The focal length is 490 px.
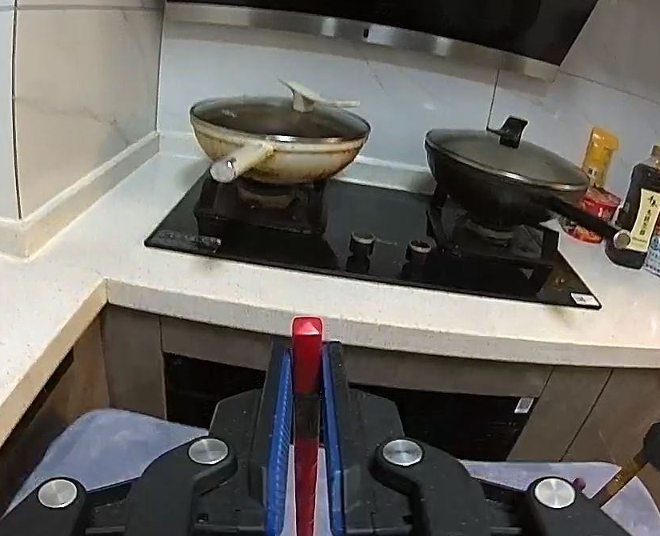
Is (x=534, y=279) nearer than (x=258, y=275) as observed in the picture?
No

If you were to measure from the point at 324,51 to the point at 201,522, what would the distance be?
3.582 ft

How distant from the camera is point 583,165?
1.107 meters

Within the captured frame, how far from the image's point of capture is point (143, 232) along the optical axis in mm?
759

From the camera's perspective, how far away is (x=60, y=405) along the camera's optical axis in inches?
20.49

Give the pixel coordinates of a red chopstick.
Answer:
(304, 476)

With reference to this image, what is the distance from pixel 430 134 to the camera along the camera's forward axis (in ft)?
2.881

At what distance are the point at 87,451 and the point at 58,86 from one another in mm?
528

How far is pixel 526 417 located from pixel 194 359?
21.36 inches

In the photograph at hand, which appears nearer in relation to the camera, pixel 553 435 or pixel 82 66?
pixel 82 66

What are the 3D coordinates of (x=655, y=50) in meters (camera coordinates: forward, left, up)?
(0.977, -0.854, 0.536)

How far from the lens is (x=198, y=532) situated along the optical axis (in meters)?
0.070

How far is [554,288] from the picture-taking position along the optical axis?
785 mm

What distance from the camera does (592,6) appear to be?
2.588ft

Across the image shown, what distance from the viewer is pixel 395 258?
2.654 ft

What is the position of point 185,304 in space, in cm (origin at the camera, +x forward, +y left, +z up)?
(63.9, 19.3, -5.0)

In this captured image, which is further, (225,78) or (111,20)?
(225,78)

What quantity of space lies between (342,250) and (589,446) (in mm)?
595
